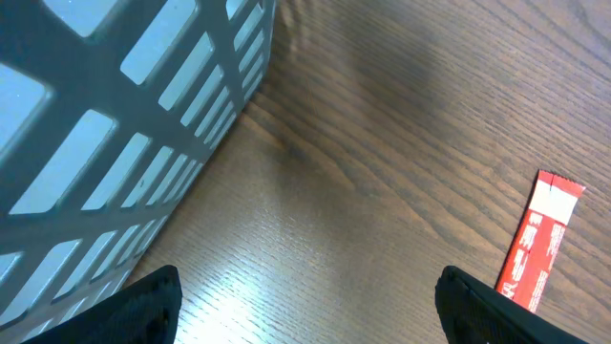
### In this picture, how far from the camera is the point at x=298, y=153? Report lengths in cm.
24.0 cm or so.

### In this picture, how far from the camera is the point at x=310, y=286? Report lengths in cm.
22.8 cm or so.

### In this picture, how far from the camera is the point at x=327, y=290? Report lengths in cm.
22.8 cm or so.

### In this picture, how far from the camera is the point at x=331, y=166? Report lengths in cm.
24.0 cm or so.

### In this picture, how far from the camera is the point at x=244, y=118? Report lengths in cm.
24.1 cm or so.

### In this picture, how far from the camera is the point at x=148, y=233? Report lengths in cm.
20.0 cm or so.

